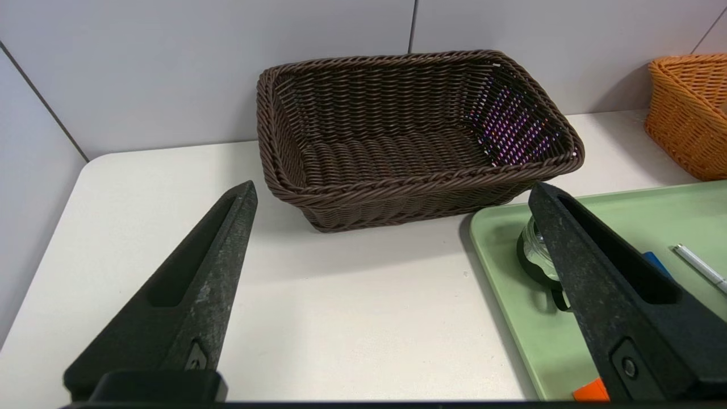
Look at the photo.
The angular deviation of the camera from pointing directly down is 39 degrees.
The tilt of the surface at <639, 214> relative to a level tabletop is 0 degrees.
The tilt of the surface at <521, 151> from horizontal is 76 degrees.
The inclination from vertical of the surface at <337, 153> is 88 degrees.
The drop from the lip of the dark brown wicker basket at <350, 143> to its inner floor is 0.096 meters.
